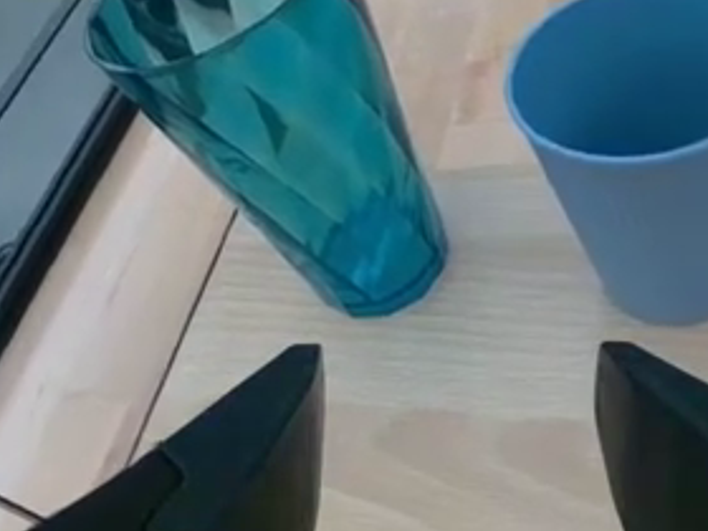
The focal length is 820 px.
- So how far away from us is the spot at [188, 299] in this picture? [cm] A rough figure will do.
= 47
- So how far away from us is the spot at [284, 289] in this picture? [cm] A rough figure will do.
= 38
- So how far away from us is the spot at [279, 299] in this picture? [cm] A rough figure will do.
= 38
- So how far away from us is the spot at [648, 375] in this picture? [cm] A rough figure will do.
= 9
